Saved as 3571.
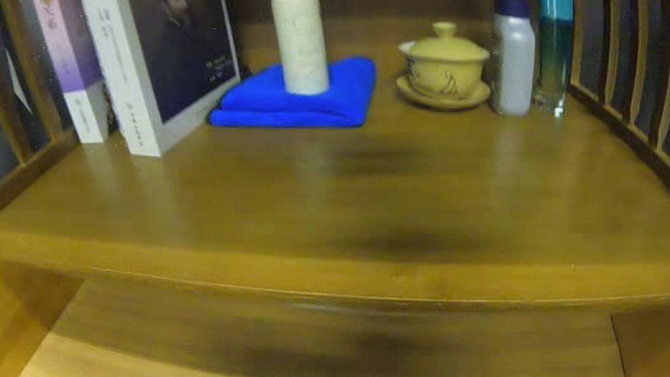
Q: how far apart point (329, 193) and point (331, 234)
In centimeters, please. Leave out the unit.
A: 4.4
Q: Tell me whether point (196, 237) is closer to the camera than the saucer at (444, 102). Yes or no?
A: Yes
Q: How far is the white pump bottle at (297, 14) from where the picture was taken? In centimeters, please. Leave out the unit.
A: 35.2
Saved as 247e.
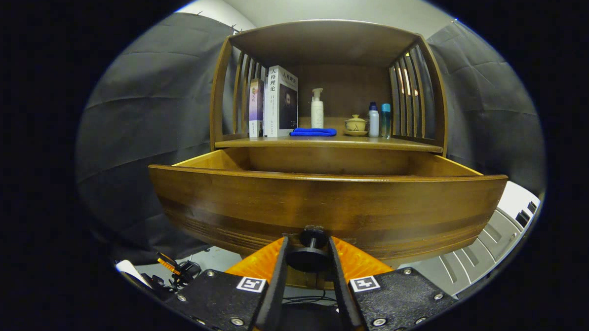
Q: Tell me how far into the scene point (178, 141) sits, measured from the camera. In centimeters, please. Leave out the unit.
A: 77.1
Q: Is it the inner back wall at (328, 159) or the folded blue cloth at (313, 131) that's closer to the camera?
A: inner back wall
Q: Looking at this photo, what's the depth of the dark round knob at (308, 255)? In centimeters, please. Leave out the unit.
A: 10.7
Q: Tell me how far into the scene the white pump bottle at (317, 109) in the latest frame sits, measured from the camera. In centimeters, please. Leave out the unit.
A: 52.8
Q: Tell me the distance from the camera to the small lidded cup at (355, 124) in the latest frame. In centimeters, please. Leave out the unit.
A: 48.7
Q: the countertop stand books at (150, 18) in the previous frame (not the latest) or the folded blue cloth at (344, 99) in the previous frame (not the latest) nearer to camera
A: countertop stand books
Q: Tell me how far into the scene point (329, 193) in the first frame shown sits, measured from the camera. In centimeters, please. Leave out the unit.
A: 27.1
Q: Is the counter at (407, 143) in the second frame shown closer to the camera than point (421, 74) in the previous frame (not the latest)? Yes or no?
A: Yes
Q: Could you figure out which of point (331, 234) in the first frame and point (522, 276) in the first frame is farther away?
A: point (331, 234) in the first frame
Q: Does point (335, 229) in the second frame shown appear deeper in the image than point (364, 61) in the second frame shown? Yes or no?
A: No
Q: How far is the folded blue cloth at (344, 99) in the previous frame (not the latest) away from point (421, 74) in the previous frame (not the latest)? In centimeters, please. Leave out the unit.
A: 7.5
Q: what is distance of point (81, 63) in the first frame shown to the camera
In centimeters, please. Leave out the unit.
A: 31.9
